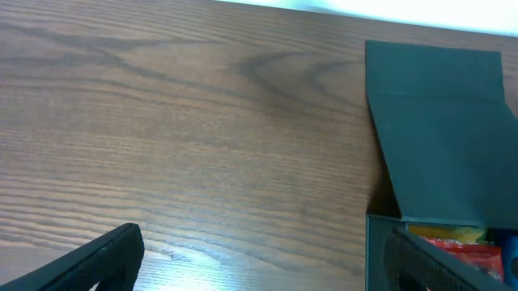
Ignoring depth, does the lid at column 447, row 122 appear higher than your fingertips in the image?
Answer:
Yes.
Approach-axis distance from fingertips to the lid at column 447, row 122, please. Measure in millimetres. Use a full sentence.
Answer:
Looking down the gripper's axis, the fingertips are behind the lid at column 447, row 122 by 248 mm.
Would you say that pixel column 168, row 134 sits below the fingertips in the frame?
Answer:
No.
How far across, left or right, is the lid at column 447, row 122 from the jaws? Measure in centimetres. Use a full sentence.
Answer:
The lateral shift required before the jaws line up with the lid at column 447, row 122 is 24.1 cm right.
